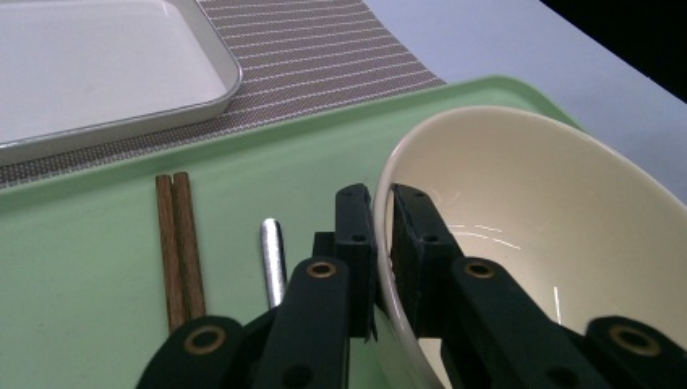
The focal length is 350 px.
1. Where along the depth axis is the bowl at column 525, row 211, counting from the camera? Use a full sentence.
The bowl at column 525, row 211 lies at roughly 151 mm from the camera.
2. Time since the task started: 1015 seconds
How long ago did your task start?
My task started 1015 seconds ago.
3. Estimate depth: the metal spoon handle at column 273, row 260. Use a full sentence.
The metal spoon handle at column 273, row 260 lies at roughly 160 mm from the camera.
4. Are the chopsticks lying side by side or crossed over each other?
The chopsticks are lying side by side.
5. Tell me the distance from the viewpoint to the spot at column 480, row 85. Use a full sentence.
The z-distance from the camera to the spot at column 480, row 85 is 278 mm.
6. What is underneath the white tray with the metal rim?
It is resting on a grey-brown woven mat with pale stripes.
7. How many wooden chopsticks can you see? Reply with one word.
Two
